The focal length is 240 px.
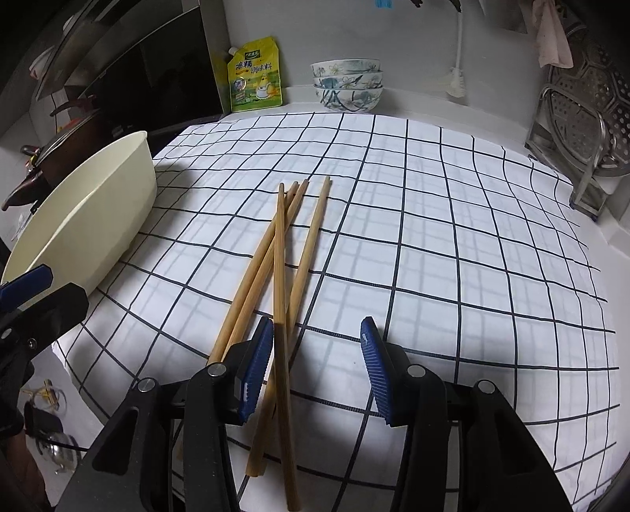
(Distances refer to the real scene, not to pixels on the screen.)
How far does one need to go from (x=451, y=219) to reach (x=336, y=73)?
272 mm

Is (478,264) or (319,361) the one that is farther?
(478,264)

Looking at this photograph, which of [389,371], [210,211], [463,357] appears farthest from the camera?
[210,211]

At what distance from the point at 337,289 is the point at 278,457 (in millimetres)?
105

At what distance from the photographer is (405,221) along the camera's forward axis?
0.603 feet

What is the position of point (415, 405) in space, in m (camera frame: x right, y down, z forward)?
(0.031, 0.043, 0.063)

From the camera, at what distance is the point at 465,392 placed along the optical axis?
0.217ft

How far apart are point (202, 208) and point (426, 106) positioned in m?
0.441

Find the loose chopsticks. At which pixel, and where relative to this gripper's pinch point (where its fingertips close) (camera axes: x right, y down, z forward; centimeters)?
(281, 256), offset (-2.5, -4.5, 3.4)

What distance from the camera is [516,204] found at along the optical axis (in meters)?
0.192

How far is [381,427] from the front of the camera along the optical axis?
9.9 centimetres

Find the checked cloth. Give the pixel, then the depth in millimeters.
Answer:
[453, 244], 167 millimeters

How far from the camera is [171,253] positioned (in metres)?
0.183

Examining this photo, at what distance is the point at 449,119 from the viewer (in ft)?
1.174

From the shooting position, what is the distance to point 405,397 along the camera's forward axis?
0.068 meters

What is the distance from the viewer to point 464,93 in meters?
0.302

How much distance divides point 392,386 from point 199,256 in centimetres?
16.6

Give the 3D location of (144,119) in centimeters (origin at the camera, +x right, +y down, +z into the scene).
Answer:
(-48.9, -42.6, 45.8)
